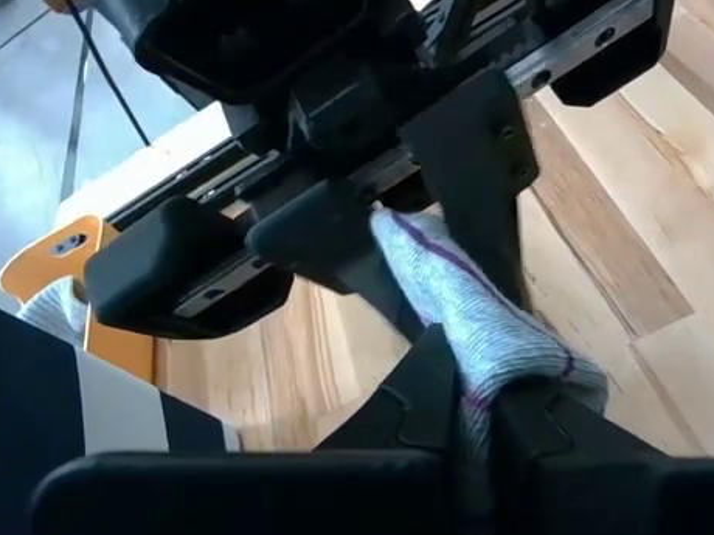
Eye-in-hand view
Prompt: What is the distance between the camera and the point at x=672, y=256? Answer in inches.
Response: 11.3in

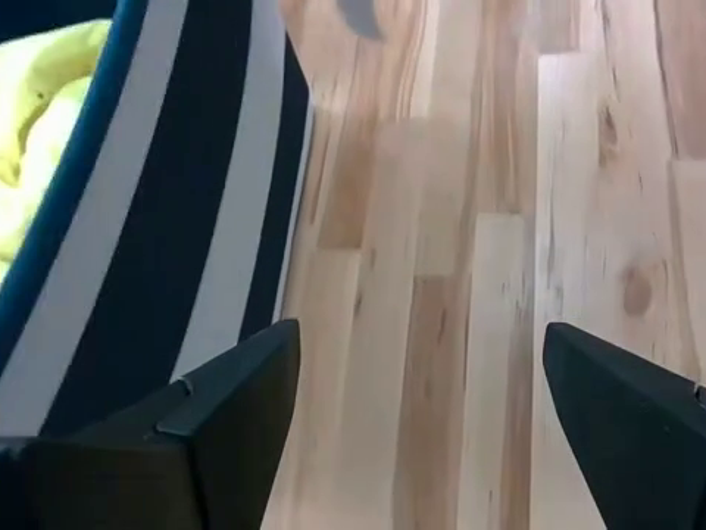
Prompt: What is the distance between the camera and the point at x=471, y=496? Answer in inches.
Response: 11.9in

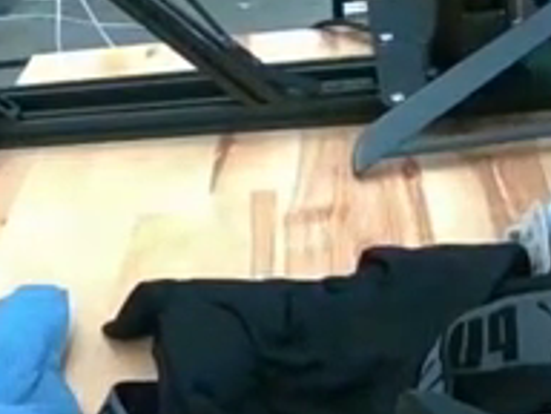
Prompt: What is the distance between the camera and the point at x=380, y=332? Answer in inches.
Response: 16.3in

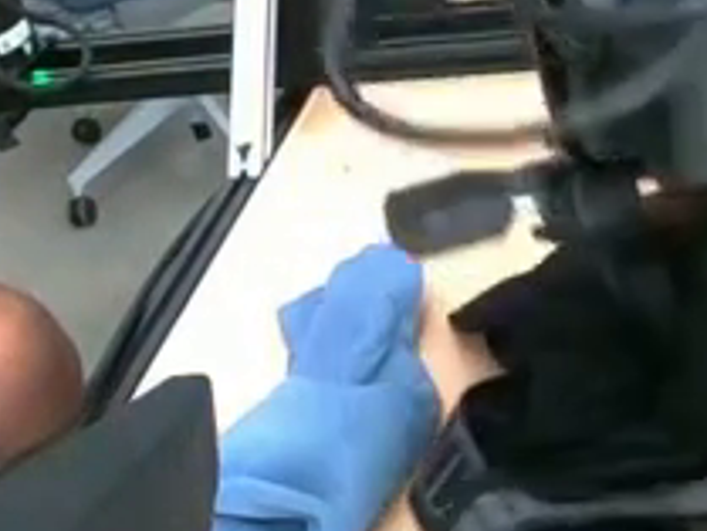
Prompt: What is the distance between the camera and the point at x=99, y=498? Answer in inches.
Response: 3.1in

